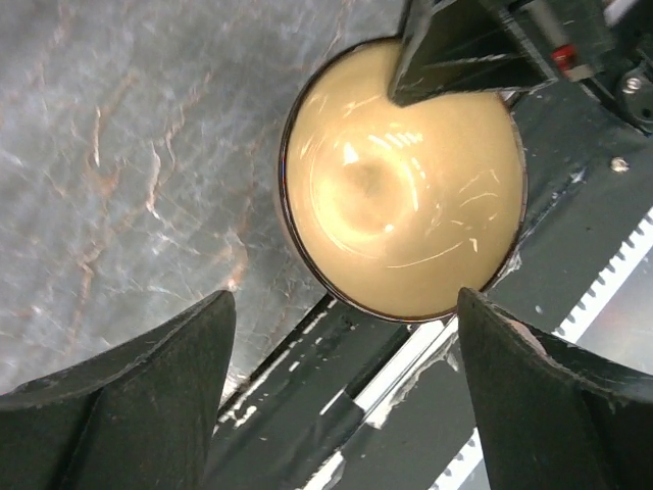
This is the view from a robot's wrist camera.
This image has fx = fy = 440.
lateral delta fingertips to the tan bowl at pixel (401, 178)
32 mm to the right
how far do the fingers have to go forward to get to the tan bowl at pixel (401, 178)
105 mm
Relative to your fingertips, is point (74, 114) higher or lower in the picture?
higher
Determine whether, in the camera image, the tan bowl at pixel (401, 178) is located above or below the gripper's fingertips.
above
